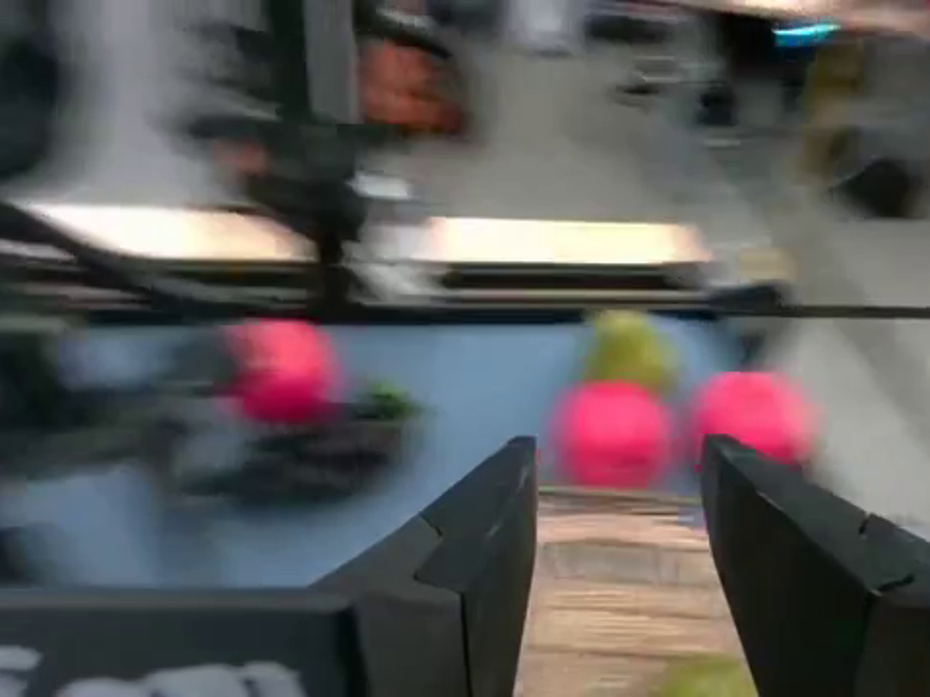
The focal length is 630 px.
Query: If this photo is mirrored horizontally, which side of the red ball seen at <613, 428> will the red round fruit seen at <285, 349> be on, right or left?
1. right
2. left
Result: 1
Query: Numbering them 1 and 2 from the right in this photo, which gets number 1, the red ball or the red round fruit seen at <285, 349>?
1. the red ball
2. the red round fruit
Result: 1
